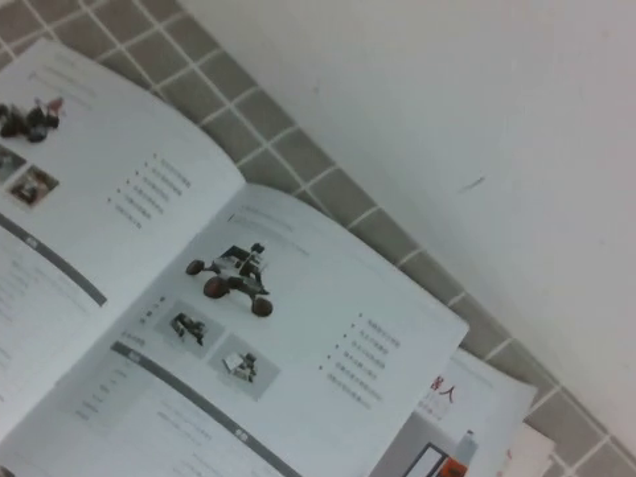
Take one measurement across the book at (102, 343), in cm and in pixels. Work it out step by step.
Actual size ~ 27.0 cm
Endpoints: (9, 468), (235, 167)
Apparent size = sqrt((235 - 9)**2 + (468 - 167)**2) = 376 px
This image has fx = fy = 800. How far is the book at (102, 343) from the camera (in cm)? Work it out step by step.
Depth = focal length * actual size / apparent size = 800 * 27.0 / 376 = 57.4 cm
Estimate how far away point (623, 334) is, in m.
0.523
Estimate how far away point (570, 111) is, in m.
0.447
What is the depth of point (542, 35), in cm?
42.8
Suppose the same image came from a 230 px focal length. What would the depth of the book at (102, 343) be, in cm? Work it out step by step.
Depth = focal length * actual size / apparent size = 230 * 27.0 / 376 = 16.5 cm
